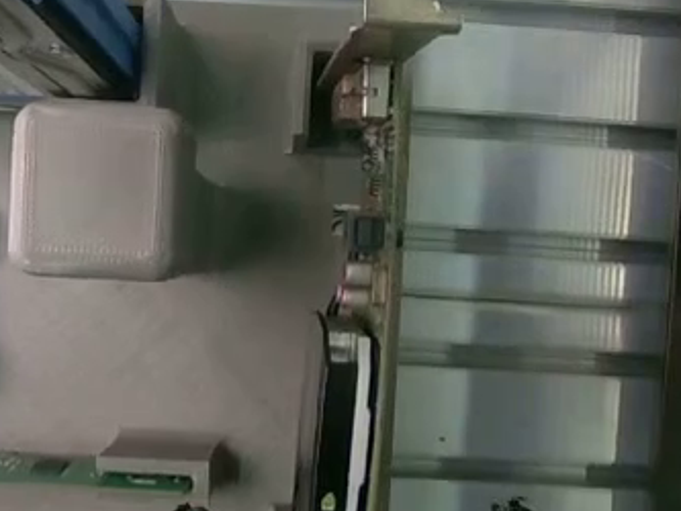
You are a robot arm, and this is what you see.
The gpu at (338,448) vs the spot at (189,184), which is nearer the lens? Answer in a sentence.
In this photo, of the gpu at (338,448) and the spot at (189,184), the one closer to the camera is the spot at (189,184).
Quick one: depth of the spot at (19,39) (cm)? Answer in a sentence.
The z-distance from the camera to the spot at (19,39) is 17.9 cm.
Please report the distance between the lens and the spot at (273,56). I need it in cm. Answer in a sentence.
The spot at (273,56) appears at a camera distance of 27.3 cm.
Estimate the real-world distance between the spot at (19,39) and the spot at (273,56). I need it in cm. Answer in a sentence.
The distance separating the spot at (19,39) and the spot at (273,56) is roughly 10.7 cm.
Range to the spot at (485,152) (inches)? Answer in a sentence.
From the viewpoint of this photo, the spot at (485,152) is 11.1 in away.
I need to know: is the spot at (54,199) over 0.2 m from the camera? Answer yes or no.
No.
